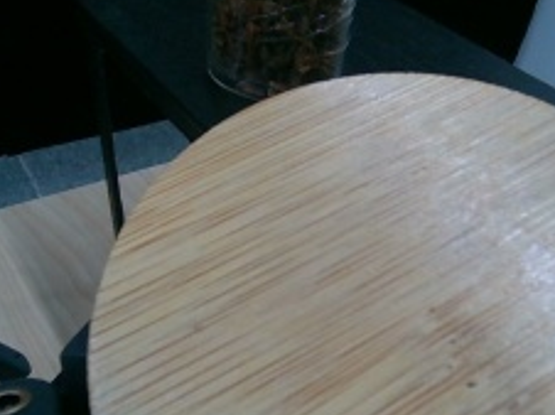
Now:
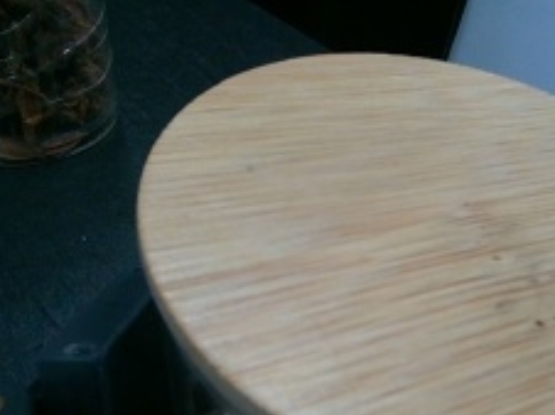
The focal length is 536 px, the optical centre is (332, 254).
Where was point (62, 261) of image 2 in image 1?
hidden
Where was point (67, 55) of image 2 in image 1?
[336, 23]
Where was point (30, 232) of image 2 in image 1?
hidden
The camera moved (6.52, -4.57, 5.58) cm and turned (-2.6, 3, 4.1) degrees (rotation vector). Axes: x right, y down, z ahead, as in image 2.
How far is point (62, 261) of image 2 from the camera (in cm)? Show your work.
In image 1: hidden, so can't triangulate
Depth by eye ≈ 15.3 cm
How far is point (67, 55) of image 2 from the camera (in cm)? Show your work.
In image 1: (336, 23)
Lens distortion: small
With the camera's turn undone = (336, 23) rotated by (2.6, -3, -4.1) degrees = (290, -6)
Shift in x = 290 - 67 = 223 px
Pixels from centre = 290 - 332 = -42 px
Depth = (focal length · move right - pixels from centre · move ahead) / shift = (536 · 6.52 - (-42) · 5.58) / 223 = (3494.72 - (-234.36)) / 223 = 3729.08 / 223 = 16.7 cm
